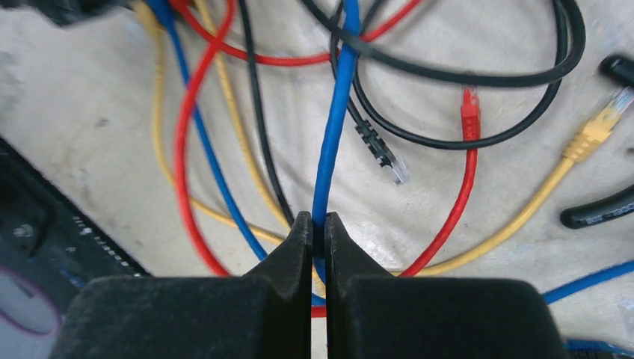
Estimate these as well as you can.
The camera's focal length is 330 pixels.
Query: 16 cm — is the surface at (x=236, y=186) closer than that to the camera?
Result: Nope
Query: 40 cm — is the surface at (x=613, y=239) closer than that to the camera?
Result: Yep
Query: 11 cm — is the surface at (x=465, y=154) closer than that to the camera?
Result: Nope
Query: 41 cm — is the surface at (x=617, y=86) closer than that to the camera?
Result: Yep
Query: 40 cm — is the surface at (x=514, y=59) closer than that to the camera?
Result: Yep
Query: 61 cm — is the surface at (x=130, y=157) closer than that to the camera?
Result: Yep
